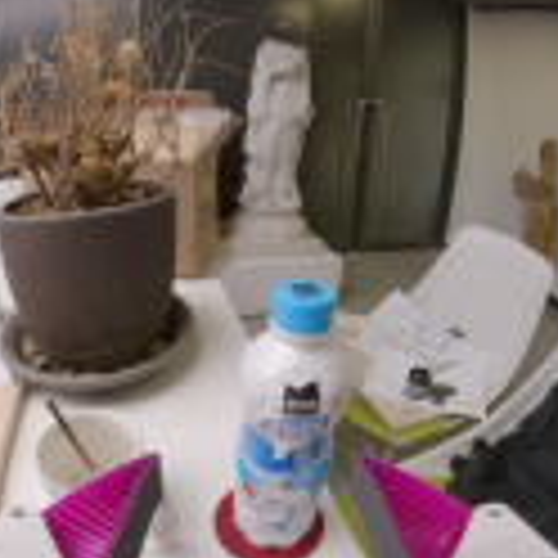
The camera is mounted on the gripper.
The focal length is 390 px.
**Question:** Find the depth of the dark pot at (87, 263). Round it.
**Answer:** About 36 centimeters.

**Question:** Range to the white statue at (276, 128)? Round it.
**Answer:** Its depth is about 202 centimeters.

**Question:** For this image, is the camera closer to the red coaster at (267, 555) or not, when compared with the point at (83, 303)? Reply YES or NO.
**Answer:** YES

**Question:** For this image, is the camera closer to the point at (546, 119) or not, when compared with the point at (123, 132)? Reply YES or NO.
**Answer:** NO

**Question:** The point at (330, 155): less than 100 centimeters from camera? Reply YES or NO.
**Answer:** NO

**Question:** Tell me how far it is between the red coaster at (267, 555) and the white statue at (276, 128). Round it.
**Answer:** My estimate is 205 centimeters.

